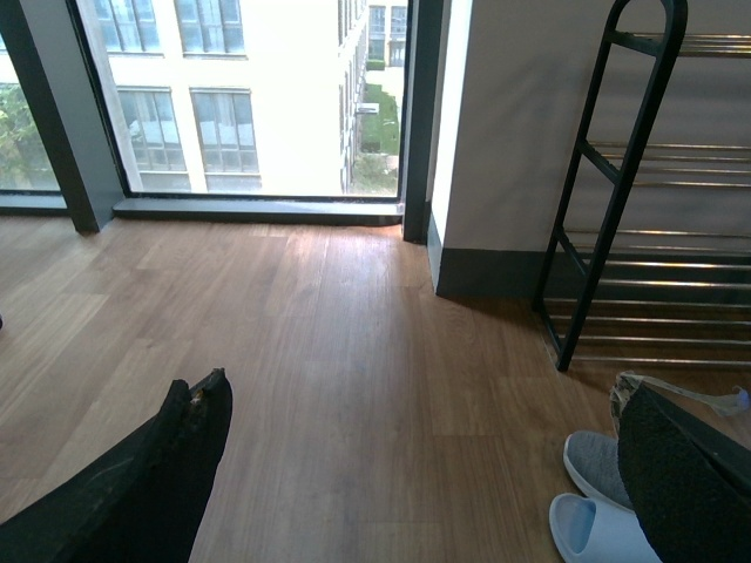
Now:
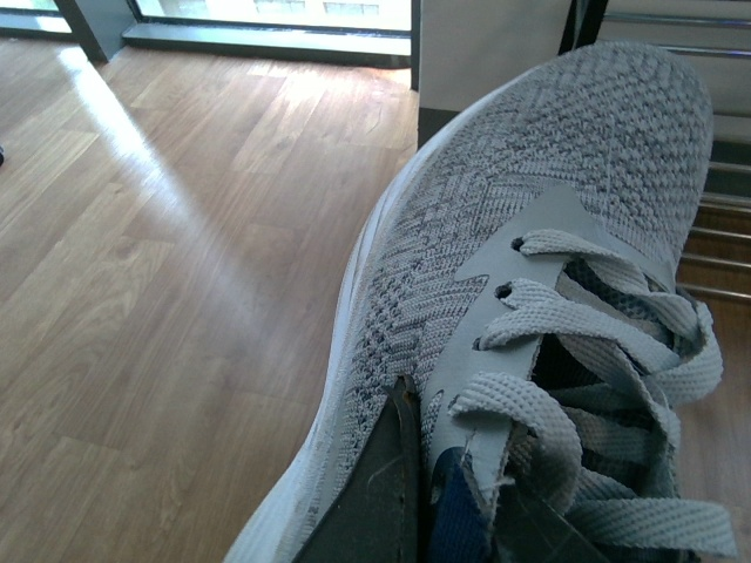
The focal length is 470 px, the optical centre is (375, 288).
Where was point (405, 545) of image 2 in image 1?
on the gripper
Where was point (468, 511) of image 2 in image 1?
on the gripper
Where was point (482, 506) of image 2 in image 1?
on the gripper
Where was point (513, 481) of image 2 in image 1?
on the gripper
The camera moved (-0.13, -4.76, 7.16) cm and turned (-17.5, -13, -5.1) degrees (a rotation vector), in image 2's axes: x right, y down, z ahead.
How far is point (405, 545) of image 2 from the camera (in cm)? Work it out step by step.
In image 1: it moves with the camera, so can't triangulate
Depth by eye ≈ 5.6 cm
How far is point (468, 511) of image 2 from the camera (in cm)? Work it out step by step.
In image 1: it moves with the camera, so can't triangulate
Depth by eye ≈ 6.2 cm
